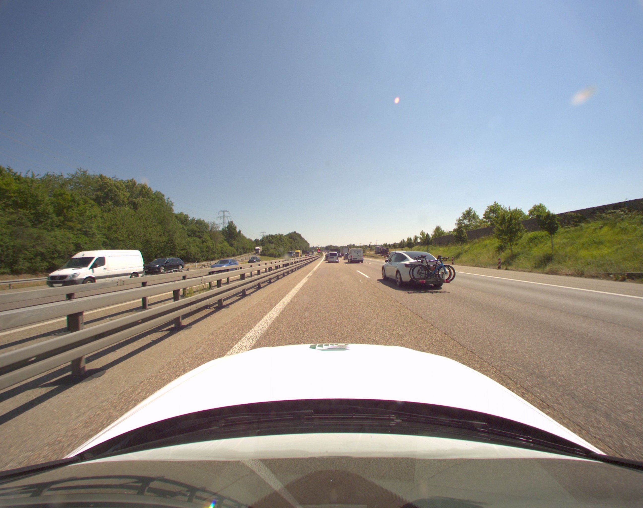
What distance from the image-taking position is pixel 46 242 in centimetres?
2782

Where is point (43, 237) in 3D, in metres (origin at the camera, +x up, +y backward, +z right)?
(1.68, -27.66, -32.54)

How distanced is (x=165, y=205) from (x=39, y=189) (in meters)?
23.7

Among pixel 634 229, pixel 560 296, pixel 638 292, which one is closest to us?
pixel 560 296

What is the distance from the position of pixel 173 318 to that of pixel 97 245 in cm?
4218

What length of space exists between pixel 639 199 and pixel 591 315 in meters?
24.6

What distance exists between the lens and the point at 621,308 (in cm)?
633

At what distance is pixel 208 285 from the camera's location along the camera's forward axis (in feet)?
23.4

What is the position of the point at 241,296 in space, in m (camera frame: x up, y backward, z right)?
(-1.59, -8.83, -3.11)

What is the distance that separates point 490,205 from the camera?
5456cm

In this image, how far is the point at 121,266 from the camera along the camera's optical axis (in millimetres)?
18407

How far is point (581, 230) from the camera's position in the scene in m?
22.4

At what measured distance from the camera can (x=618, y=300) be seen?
733 centimetres

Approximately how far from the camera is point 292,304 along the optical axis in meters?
7.37

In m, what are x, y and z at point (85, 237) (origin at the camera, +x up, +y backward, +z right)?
(2.16, -34.26, -34.18)

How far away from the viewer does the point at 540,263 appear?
848 inches

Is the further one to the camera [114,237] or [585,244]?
[114,237]

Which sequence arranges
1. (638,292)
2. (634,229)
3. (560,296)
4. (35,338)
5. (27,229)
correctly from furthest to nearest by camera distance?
(27,229)
(634,229)
(638,292)
(560,296)
(35,338)

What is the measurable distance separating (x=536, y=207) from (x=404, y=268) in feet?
242

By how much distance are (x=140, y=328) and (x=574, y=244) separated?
29.9 meters

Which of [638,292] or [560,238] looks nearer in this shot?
[638,292]

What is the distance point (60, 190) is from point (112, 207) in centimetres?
1514

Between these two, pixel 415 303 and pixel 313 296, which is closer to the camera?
pixel 415 303
